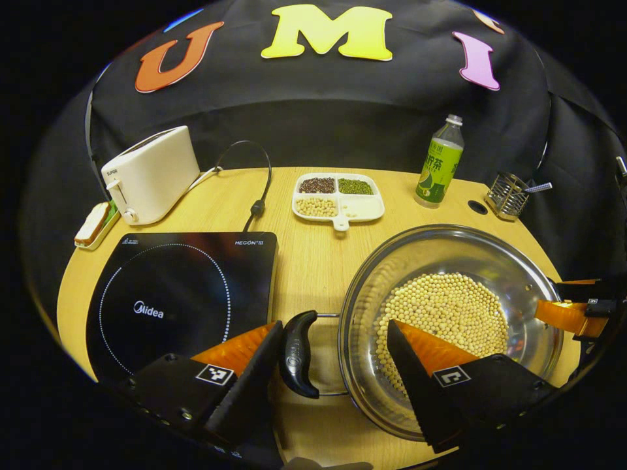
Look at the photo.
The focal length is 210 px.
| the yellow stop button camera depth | can't see any yellow stop button |
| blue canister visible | no |
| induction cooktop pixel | x=180, y=293 |
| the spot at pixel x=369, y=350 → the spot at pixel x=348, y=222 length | 20.3 cm |
